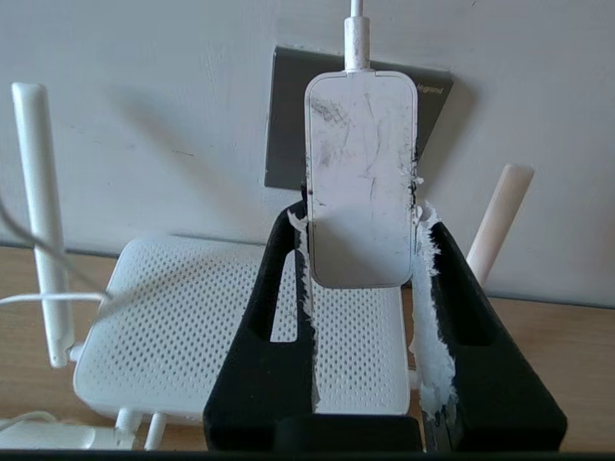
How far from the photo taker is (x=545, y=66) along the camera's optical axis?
0.21 metres

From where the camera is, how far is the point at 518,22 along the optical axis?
0.645 ft

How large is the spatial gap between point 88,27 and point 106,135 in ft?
0.21

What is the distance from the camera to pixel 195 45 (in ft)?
0.69

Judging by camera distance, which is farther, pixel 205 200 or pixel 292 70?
pixel 205 200

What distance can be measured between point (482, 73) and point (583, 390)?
27.3 cm

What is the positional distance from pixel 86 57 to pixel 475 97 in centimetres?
20.3

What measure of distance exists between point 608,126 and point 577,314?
0.21 m

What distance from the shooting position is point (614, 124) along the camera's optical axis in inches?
9.26

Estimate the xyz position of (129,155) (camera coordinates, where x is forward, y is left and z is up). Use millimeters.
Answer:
(261, 109, 46)

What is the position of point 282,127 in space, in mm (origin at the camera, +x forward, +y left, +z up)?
(235, 13, 58)

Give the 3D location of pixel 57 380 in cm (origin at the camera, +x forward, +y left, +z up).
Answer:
(31.6, 18.7, -11.2)

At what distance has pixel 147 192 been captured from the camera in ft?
0.93

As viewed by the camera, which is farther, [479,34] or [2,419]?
[2,419]

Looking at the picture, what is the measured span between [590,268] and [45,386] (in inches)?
17.09

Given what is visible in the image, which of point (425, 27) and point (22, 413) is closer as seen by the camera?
point (425, 27)

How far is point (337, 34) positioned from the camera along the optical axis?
0.664 feet

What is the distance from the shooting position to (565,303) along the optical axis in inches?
14.64

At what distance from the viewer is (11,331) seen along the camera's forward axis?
1.109 feet

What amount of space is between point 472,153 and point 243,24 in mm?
150

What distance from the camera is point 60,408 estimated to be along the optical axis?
0.991ft
